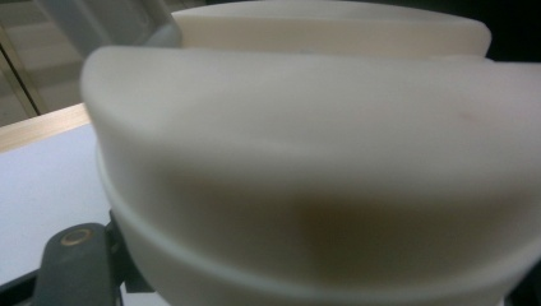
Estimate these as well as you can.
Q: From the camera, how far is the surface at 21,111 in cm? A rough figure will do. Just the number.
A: 108
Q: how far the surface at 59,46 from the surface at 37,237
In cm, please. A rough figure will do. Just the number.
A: 128
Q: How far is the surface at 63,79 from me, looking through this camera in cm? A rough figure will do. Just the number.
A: 115
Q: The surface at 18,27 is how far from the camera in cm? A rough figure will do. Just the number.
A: 99
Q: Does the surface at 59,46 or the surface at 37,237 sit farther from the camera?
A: surface at 59,46
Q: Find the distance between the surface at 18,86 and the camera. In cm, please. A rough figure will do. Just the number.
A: 105
